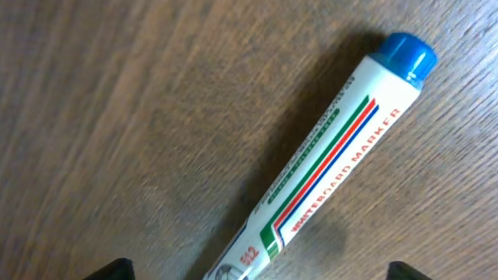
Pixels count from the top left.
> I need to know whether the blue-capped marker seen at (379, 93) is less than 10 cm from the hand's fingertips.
yes
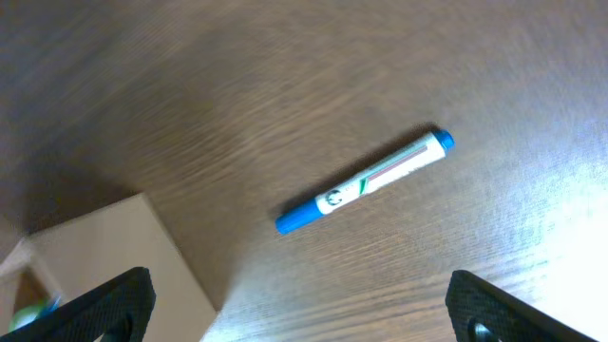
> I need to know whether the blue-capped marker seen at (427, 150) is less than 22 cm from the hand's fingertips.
yes
